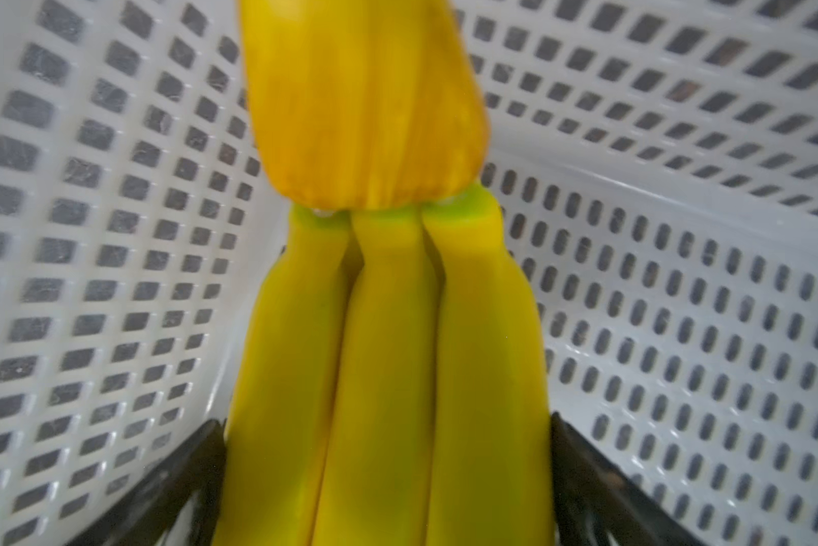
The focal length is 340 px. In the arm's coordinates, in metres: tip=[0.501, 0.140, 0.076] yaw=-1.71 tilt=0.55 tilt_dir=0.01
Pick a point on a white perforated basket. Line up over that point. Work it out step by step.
White perforated basket: at (687, 67)
Spot straight below the gripper: (406, 376)
Offset right in the image ≈ 0.079 m
Offset up in the image ≈ 0.096 m
Image right, in the arm's axes = (cos(yaw), sin(yaw)) = (cos(-1.71), sin(-1.71)) = (-0.139, -0.990)
Image up, in the arm's axes = (-sin(yaw), cos(yaw)) = (0.990, -0.139)
Move = offset right * image right + offset up * image up = 0.079 * (-0.139, -0.990) + 0.096 * (0.990, -0.139) = (0.084, -0.092) m
Target = tip + move = (0.501, 0.140) + (0.084, -0.092) = (0.585, 0.048) m
Distance to move = sqrt(0.084^2 + (-0.092)^2) = 0.125 m
Already lined up (within 0.02 m)? 0.125 >= 0.02, so no
